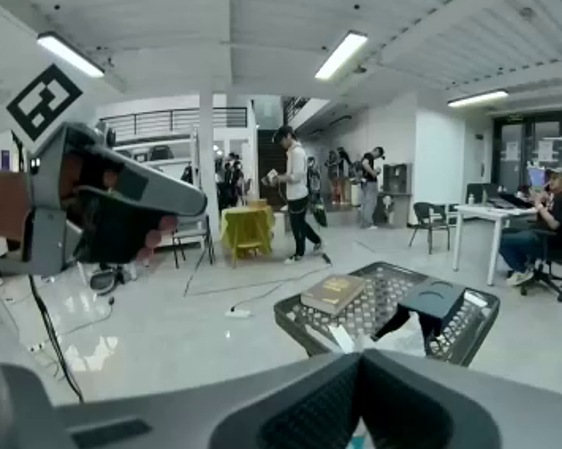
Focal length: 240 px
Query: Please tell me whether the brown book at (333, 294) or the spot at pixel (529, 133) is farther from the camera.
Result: spot at pixel (529, 133)
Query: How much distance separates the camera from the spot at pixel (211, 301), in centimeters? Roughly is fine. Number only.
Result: 231
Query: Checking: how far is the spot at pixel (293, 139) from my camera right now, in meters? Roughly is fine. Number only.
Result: 2.65
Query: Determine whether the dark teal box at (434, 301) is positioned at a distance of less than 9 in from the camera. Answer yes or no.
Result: no
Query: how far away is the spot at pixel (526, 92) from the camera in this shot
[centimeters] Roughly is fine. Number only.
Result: 240
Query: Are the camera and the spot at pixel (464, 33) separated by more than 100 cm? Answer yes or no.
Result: yes
